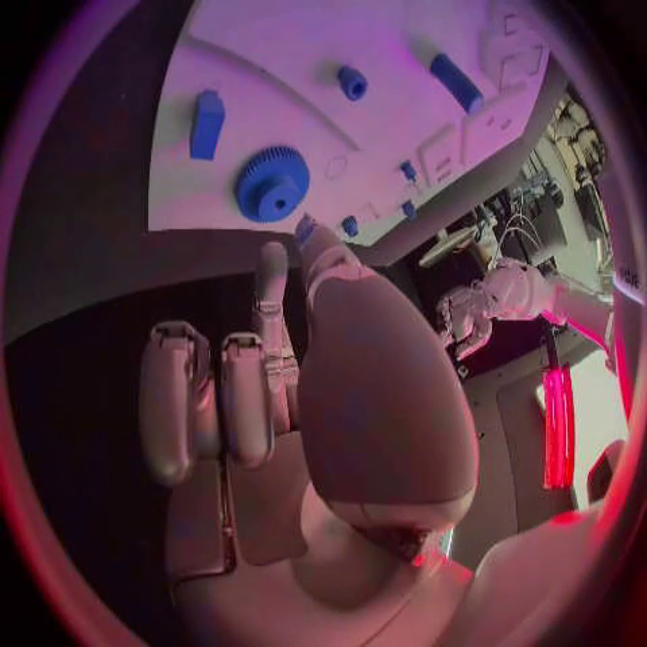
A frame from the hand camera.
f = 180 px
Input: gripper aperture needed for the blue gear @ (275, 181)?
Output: It measures about 5.6 centimeters.
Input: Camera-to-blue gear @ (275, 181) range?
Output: Maybe 11.1 centimeters.
